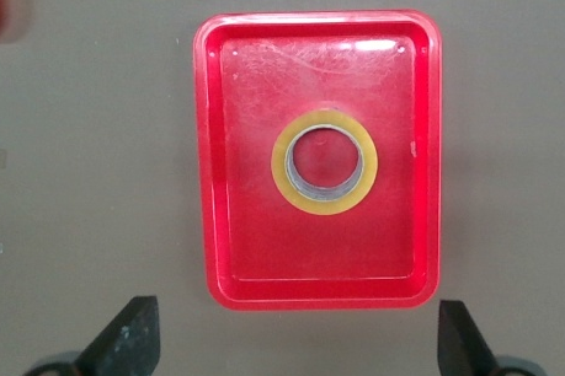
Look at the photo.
How wide is the tape seen at 313,198, for grasping purposes? [centimetres] Answer in JSON.
Answer: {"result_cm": 11.1}
Quick one: depth of the tape seen at 313,198? [centimetres] Answer in JSON.
Answer: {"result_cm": 50.6}
